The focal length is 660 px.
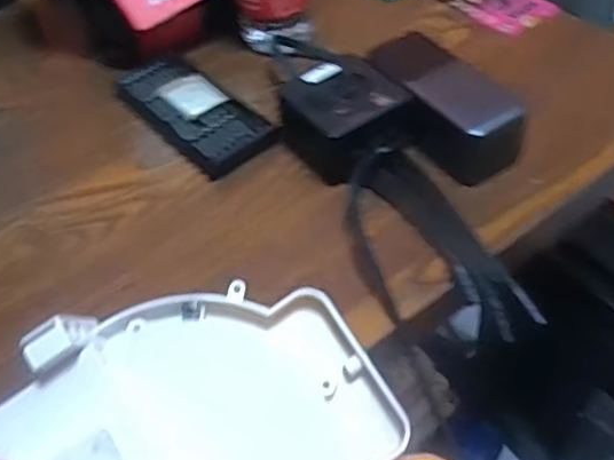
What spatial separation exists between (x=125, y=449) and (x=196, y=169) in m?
0.29

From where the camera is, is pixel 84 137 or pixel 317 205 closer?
pixel 317 205

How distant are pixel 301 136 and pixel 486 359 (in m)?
0.68

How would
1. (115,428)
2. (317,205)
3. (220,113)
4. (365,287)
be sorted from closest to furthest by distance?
(115,428) < (365,287) < (317,205) < (220,113)

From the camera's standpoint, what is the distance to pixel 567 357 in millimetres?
967

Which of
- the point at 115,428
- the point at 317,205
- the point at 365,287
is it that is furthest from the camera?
the point at 317,205

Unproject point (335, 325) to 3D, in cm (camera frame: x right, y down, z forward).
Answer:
(1.1, 3.8, 26.9)

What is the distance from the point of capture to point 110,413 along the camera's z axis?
0.848 ft

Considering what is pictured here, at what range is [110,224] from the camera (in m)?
0.49

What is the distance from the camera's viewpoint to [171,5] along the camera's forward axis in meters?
0.57

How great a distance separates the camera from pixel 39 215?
1.652 feet

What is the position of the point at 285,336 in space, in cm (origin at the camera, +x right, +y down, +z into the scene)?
(-0.9, 4.4, 27.7)

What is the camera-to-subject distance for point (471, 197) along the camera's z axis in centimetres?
45.4

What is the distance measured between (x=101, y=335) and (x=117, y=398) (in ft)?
0.10

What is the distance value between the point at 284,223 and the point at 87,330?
0.21m

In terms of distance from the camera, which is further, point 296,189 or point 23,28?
point 23,28

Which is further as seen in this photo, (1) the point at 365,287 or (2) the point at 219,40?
(2) the point at 219,40

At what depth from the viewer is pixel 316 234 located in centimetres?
45.4

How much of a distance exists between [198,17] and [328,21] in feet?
0.40

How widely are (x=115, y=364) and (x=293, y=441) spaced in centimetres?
7.6

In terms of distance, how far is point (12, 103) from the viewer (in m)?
0.61

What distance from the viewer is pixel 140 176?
519 mm

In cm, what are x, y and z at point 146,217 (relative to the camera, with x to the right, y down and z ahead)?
(-11.5, -0.9, 48.5)
